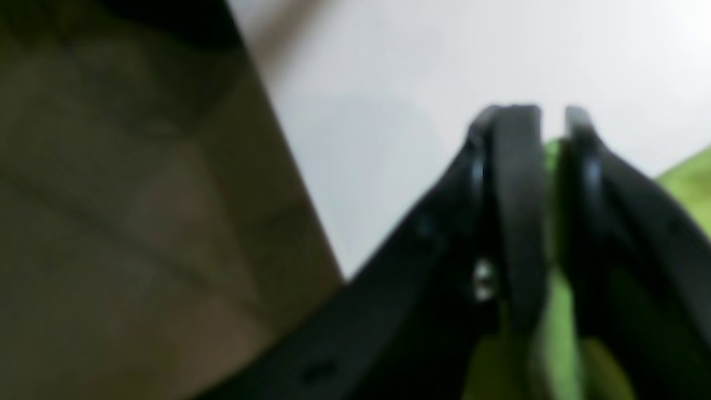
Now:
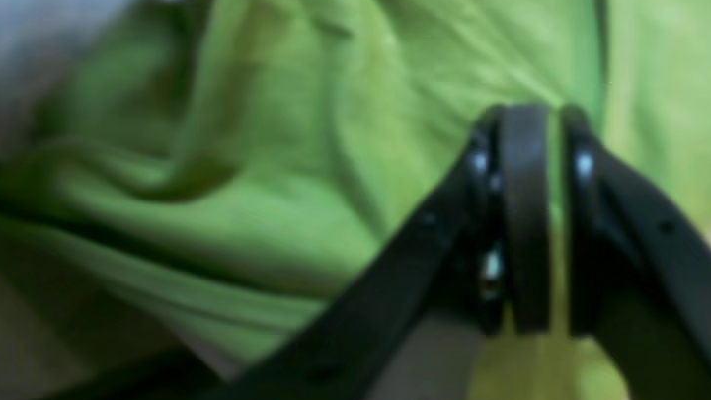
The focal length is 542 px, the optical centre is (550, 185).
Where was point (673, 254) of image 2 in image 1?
on the gripper
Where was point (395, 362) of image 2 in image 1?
on the gripper
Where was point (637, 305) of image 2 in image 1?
on the gripper
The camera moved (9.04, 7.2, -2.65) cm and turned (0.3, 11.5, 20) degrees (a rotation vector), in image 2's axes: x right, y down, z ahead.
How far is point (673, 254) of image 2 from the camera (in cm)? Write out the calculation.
Match in image 1: it moves with the camera, so can't triangulate
Depth ≈ 7.6 cm
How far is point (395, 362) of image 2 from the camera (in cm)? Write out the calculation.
Match in image 1: it moves with the camera, so can't triangulate
Depth ≈ 6.1 cm
